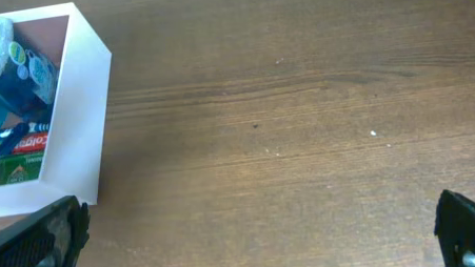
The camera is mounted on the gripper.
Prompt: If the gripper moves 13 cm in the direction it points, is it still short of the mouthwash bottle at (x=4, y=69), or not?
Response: Yes

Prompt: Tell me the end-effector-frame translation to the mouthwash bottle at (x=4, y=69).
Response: 23.2 cm to the left, 4.5 cm down, 22.8 cm forward

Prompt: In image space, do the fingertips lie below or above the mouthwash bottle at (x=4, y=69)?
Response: Below

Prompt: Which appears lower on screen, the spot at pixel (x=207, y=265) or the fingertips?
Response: The spot at pixel (x=207, y=265)

